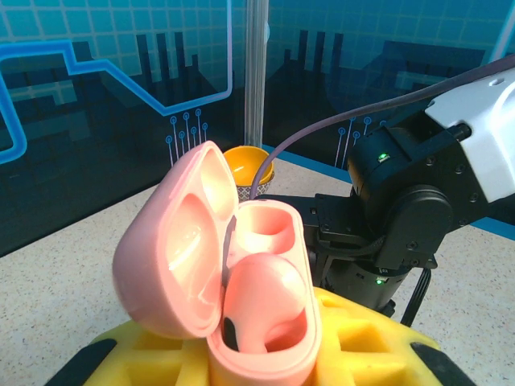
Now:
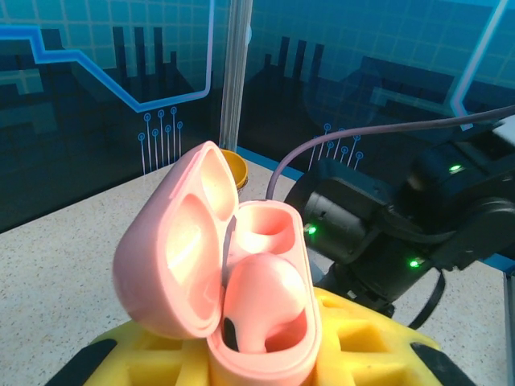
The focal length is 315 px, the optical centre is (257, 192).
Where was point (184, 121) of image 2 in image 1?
[209, 122]
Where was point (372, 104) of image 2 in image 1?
[398, 88]
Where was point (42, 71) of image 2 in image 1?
[75, 82]
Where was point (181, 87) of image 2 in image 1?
[204, 89]
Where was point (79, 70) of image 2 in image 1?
[108, 78]
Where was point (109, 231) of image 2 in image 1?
hidden
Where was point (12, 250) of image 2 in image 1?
[56, 251]
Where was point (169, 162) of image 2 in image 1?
hidden
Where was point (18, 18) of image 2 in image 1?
[52, 35]
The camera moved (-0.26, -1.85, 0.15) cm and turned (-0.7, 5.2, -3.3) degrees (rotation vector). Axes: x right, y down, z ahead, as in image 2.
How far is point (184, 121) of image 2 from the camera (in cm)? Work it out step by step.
In image 1: (209, 122)
Lens distortion: small
With the camera's turn undone = (209, 122) rotated by (0.7, -5.2, 3.3) degrees = (183, 113)
Disparity in y = 113 - 121 = -8 px, too small to triangulate
Depth by eye ~ 74.9 cm
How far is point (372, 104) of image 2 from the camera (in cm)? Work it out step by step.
In image 1: (398, 88)
Lens distortion: small
With the camera's turn undone = (398, 88) rotated by (0.7, -5.2, 3.3) degrees = (371, 95)
Disparity in y = 95 - 104 = -9 px, too small to triangulate
Depth by eye ~ 66.0 cm
